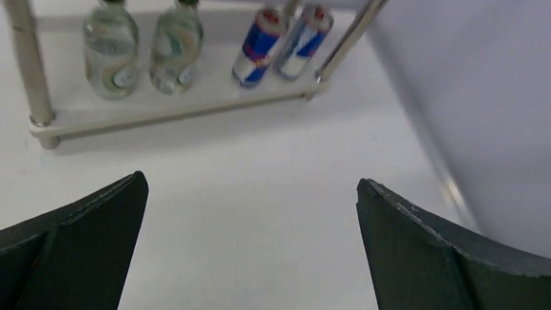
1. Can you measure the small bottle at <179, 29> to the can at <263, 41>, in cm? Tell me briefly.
The distance separating the small bottle at <179, 29> and the can at <263, 41> is roughly 12.5 centimeters.
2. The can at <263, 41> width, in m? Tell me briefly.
The estimated width of the can at <263, 41> is 0.049 meters.
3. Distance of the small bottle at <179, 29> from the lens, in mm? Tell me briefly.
The estimated depth of the small bottle at <179, 29> from the camera is 465 millimeters.
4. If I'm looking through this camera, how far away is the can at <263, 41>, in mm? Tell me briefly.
From the viewpoint of this photo, the can at <263, 41> is 532 millimeters away.
